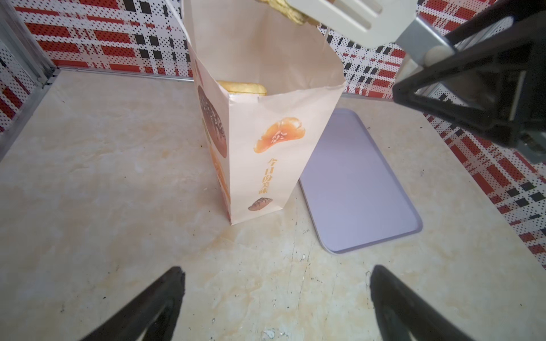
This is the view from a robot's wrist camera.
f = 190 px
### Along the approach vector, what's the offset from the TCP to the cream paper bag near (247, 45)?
Looks like 12.1 inches.

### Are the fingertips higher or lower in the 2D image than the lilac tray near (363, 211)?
The fingertips are lower in the 2D image.

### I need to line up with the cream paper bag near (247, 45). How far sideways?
Just about 1.8 inches to the left.

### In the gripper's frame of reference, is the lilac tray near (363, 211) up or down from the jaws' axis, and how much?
It's 7.3 inches down.

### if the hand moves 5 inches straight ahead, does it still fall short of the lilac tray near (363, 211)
Yes.

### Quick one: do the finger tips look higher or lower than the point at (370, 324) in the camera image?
In the camera image, the finger tips appear higher than the point at (370, 324).

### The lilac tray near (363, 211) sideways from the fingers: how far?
It's 7.7 inches to the right.

